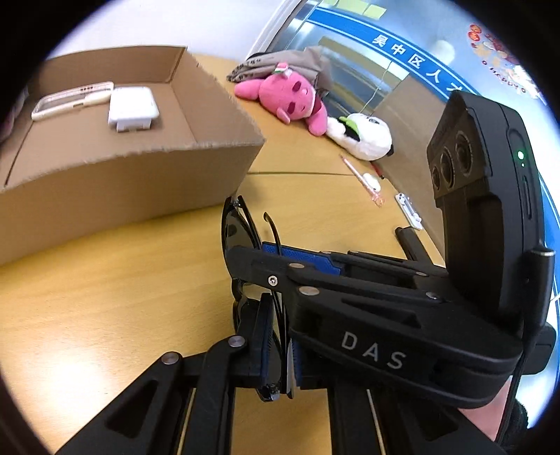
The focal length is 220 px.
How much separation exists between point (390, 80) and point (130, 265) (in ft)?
2.63

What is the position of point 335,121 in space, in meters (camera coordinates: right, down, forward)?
(0.139, -0.311, 0.480)

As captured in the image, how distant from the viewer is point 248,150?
0.15 metres

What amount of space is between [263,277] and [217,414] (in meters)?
0.07

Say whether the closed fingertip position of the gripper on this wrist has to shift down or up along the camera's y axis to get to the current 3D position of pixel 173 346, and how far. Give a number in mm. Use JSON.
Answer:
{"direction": "down", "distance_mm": 34}

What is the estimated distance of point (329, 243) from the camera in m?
0.26

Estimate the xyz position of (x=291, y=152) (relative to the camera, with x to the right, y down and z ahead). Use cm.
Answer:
(1.6, -15.6, 34.9)

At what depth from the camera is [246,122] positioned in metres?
0.16

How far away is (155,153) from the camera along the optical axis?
0.10 m

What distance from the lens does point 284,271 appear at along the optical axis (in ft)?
0.31

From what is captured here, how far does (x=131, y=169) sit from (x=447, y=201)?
0.17 metres

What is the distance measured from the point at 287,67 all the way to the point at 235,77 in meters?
0.19

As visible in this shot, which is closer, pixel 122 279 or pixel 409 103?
pixel 122 279

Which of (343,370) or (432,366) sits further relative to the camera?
(343,370)

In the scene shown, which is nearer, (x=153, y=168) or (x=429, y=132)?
(x=153, y=168)

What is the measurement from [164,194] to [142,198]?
17mm

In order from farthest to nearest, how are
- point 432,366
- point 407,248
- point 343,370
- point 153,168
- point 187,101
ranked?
1. point 407,248
2. point 187,101
3. point 153,168
4. point 343,370
5. point 432,366

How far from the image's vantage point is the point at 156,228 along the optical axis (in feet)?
0.52

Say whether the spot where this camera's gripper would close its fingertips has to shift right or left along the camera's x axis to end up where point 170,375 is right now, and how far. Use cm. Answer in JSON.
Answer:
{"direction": "left", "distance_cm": 3.7}

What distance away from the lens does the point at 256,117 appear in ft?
1.21

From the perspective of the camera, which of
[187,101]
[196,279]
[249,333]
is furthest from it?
[187,101]

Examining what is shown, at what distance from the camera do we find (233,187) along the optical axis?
0.19 meters

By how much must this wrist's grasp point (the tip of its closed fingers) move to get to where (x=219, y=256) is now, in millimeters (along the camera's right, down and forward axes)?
(-52, -23, 45)

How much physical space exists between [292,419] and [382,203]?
0.41 m

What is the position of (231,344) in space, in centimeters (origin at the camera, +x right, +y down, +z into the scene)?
(-1.9, 3.8, 7.3)

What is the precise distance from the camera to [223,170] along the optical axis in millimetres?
153

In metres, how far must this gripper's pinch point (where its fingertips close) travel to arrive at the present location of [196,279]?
0.07
